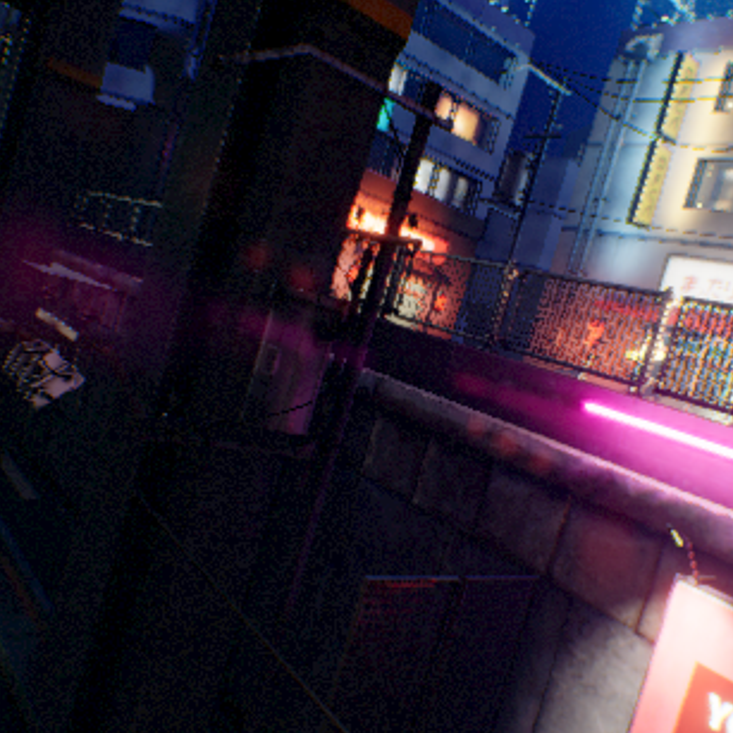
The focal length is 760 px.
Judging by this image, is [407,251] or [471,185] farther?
[471,185]

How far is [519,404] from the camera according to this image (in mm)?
9497

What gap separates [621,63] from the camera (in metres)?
25.2

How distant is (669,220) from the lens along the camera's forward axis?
2314 centimetres

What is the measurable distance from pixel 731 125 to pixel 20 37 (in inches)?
801

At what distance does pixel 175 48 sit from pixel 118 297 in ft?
37.2

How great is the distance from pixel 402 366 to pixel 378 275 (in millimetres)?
2392

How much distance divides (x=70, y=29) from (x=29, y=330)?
16749 mm

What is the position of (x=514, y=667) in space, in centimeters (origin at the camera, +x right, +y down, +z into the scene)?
(169, 338, 848)

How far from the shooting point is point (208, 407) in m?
10.3

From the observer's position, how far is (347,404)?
9443 mm

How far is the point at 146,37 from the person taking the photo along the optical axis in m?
27.5

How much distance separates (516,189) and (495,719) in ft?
60.5

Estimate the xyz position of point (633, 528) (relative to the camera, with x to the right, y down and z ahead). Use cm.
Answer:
(273, 165, 757)

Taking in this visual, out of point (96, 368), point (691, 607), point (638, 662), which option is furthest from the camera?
point (96, 368)

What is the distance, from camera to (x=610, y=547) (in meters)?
7.74

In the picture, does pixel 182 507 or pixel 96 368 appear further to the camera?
pixel 96 368

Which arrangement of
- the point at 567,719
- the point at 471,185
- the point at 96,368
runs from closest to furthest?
the point at 567,719, the point at 96,368, the point at 471,185

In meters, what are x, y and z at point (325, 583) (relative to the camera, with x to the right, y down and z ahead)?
(-0.57, 3.22, 11.39)

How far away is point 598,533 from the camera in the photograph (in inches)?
310

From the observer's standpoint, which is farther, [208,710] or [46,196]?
[46,196]

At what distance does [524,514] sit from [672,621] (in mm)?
2445

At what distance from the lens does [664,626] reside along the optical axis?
21.3ft
